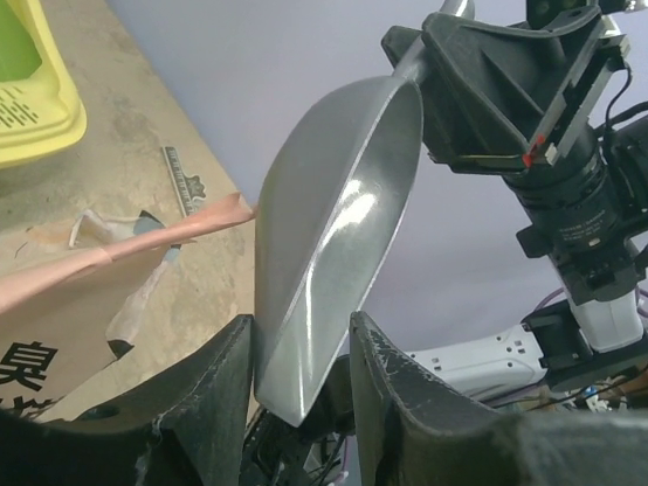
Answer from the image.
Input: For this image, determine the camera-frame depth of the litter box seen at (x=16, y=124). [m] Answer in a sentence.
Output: The camera sees the litter box seen at (x=16, y=124) at a depth of 0.374 m.
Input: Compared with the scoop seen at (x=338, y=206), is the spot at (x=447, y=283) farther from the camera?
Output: Yes.
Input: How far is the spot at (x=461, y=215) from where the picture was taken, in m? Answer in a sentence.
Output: The camera is separated from the spot at (x=461, y=215) by 0.754 m.
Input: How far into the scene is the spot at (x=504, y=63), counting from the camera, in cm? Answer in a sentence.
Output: From the lens, the spot at (x=504, y=63) is about 22.1 cm away.
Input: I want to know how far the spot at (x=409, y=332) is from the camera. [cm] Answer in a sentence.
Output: The z-distance from the camera to the spot at (x=409, y=332) is 85.5 cm.
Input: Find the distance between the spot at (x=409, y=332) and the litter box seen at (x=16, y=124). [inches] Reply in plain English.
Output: Straight-line distance, the spot at (x=409, y=332) to the litter box seen at (x=16, y=124): 27.2 in.
